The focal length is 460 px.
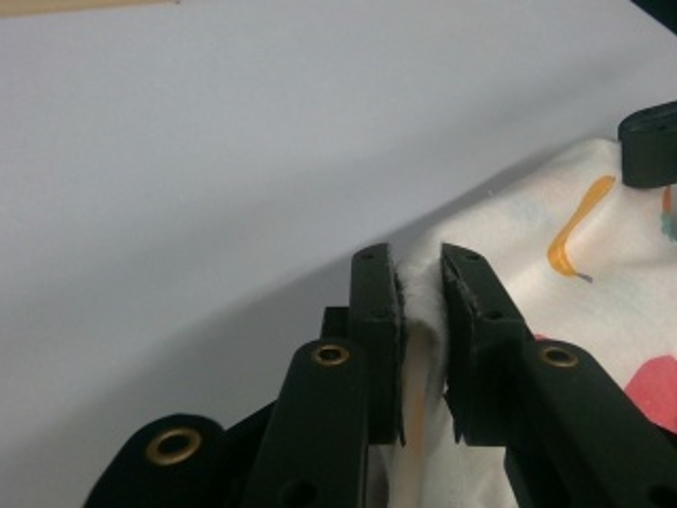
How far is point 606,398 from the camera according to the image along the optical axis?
0.191 feet

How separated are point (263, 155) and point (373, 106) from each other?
0.211 feet

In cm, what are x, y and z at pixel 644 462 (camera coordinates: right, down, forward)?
(3.3, 2.3, 4.7)

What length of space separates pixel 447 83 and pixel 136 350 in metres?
0.198

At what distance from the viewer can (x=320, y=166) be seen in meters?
0.183

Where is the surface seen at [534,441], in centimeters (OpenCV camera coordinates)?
(2.7, 2.6, 6.2)

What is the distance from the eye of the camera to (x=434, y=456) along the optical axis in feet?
0.276

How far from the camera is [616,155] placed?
0.563ft

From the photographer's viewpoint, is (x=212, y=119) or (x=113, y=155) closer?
(x=113, y=155)

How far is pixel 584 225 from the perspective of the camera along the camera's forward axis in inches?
6.51

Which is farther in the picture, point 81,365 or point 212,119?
point 212,119

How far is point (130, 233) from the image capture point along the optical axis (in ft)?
0.481

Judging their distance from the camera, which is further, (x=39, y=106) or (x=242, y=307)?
(x=39, y=106)

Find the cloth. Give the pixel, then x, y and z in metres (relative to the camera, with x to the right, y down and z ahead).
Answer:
[604,263], at (0.096, 0.003, 0.159)

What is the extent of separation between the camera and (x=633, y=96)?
11.46 inches

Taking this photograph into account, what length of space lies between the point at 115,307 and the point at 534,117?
0.223 meters

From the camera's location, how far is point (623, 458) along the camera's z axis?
48mm

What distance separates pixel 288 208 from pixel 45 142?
0.266ft
